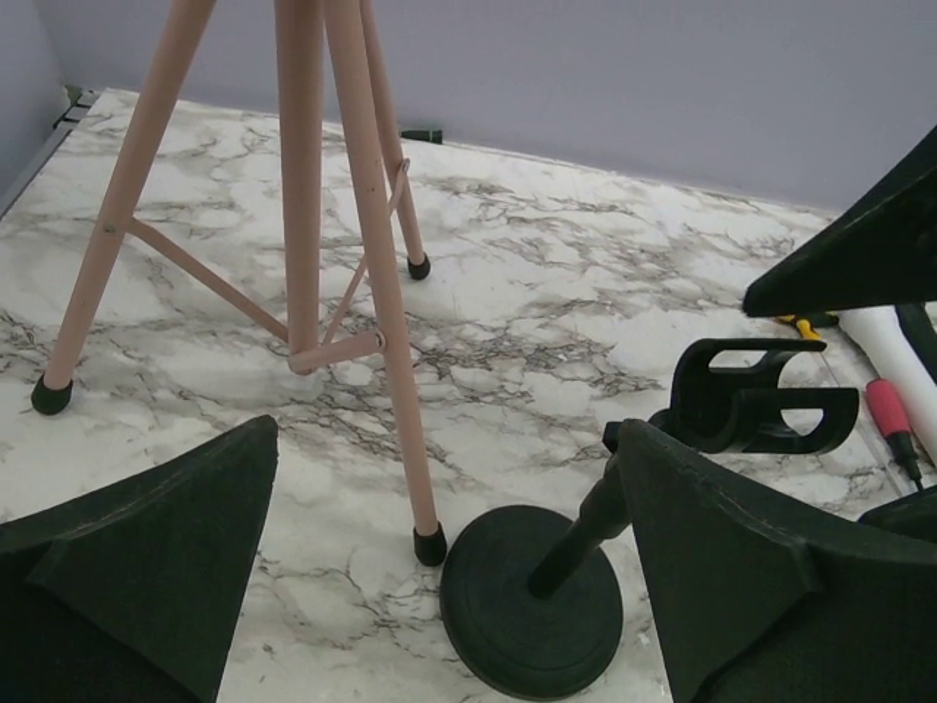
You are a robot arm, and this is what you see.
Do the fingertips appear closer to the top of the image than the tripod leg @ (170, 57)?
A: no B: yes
A

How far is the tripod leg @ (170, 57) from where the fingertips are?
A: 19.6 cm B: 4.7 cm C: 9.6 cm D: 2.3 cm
A

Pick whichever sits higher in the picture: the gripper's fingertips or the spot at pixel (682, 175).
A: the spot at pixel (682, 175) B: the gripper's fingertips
A

